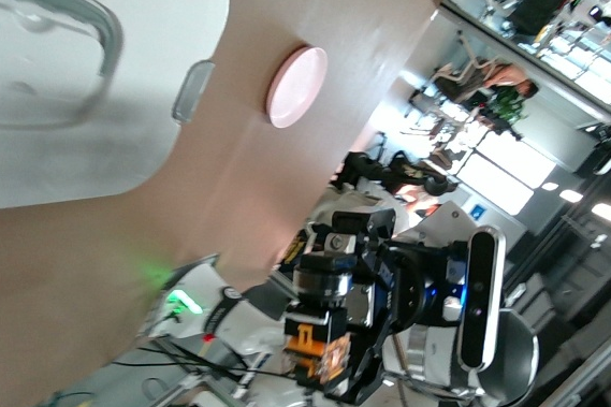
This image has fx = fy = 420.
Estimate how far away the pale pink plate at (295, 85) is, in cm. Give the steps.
Real span ≈ 17.7 cm
Opposite edges: (274, 124), (318, 47)
Apparent span = sqrt((318 - 274)^2 + (124 - 47)^2) = 89 px
Distance from the camera = focal length * real span / apparent span = 420 * 17.7 / 89 = 83.5 cm
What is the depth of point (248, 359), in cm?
109.5
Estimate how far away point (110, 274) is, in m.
0.755
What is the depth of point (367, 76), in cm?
121.7
